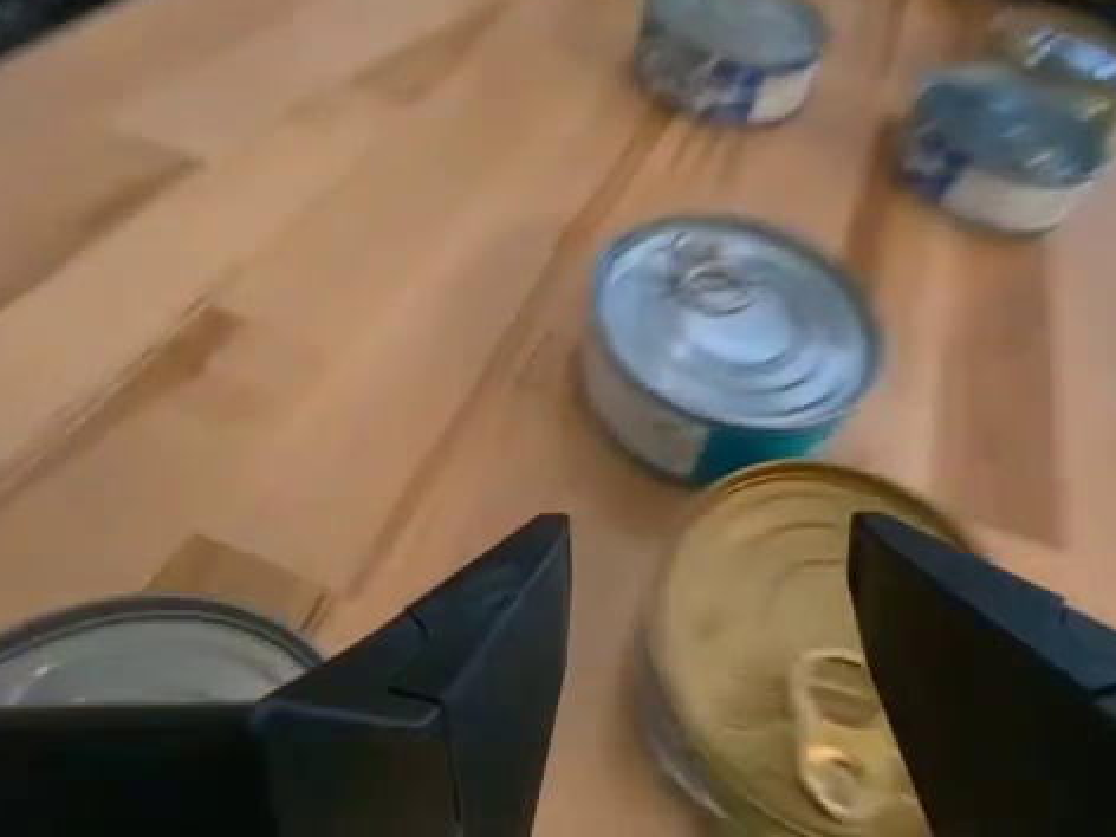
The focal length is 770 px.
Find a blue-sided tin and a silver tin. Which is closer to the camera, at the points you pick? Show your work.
Blue-sided tin: at (731, 353), depth ≈ 21.2 cm
Silver tin: at (143, 649), depth ≈ 16.4 cm
Depths: 16.4 < 21.2
Closer: silver tin
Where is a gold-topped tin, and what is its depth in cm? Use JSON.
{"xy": [757, 667], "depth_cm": 15.7}
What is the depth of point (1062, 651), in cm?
6.6
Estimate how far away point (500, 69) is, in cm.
33.7
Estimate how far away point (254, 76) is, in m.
0.300
